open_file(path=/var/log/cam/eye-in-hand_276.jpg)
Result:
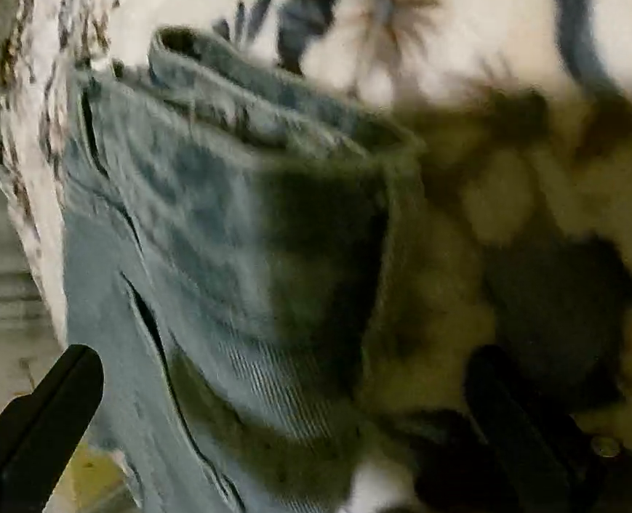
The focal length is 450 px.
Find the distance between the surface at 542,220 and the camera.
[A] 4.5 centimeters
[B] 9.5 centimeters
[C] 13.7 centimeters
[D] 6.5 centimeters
B
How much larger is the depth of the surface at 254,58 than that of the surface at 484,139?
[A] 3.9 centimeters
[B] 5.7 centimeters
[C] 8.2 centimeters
B
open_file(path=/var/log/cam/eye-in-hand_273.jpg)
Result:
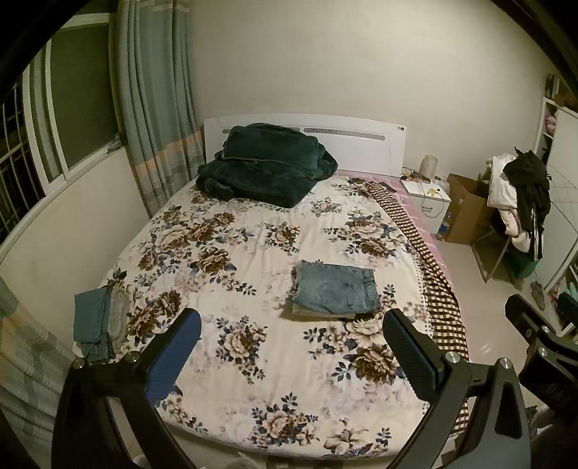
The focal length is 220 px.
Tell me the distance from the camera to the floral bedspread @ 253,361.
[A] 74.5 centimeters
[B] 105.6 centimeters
A
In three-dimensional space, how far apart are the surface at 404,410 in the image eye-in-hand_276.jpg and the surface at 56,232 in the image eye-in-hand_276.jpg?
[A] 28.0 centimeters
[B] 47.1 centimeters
B
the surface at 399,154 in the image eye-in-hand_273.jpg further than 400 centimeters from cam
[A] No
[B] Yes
A
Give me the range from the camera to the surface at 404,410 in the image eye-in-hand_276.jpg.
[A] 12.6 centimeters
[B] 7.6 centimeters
A
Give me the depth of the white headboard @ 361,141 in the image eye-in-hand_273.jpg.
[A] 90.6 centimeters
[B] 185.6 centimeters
B
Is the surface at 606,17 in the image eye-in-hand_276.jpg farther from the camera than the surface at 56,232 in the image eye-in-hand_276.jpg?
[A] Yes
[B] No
B
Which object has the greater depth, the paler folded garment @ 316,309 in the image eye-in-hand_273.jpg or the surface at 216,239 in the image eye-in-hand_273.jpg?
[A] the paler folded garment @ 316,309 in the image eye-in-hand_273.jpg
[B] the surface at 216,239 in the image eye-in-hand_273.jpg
B
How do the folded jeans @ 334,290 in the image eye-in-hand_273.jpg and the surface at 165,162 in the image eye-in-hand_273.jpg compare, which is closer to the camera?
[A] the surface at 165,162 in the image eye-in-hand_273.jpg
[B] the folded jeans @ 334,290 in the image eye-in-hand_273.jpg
B
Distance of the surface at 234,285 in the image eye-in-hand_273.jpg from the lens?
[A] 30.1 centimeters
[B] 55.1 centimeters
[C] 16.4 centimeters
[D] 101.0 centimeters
D
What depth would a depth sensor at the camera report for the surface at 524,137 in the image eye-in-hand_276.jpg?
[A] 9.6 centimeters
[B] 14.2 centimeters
A
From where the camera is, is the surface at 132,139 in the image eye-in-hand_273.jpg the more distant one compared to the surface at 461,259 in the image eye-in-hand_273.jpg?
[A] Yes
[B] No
B
